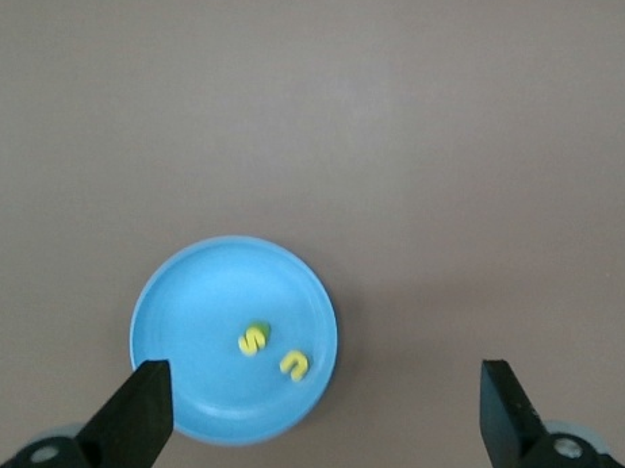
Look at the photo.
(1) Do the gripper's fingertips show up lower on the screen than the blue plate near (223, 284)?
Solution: Yes.
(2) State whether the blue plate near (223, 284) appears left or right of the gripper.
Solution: Left.
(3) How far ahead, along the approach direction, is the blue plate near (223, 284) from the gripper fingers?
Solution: 35.4 centimetres.
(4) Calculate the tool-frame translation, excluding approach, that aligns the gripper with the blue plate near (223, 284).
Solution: Left: 12.8 centimetres, down: 8.2 centimetres.
